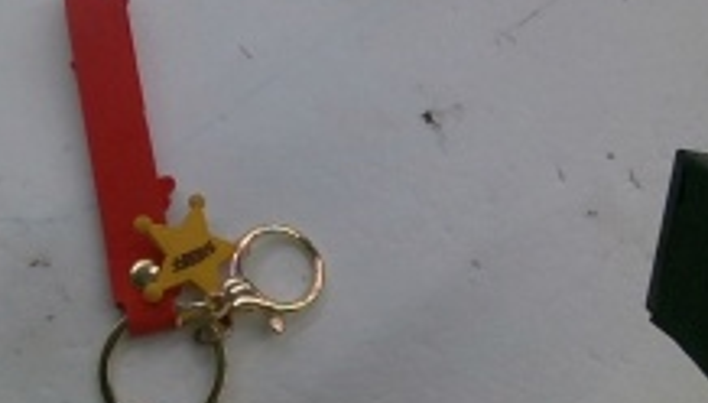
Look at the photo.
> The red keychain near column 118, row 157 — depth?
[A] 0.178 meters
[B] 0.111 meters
[A] 0.178 meters
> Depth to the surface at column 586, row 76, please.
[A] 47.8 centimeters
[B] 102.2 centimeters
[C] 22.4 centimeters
[C] 22.4 centimeters
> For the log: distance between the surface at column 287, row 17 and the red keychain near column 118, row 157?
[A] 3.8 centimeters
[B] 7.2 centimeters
[B] 7.2 centimeters
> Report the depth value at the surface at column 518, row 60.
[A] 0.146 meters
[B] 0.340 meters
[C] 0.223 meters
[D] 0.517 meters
[C] 0.223 meters
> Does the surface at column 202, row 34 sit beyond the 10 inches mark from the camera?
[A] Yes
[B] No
[B] No
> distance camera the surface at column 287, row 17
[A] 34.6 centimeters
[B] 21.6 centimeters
[B] 21.6 centimeters
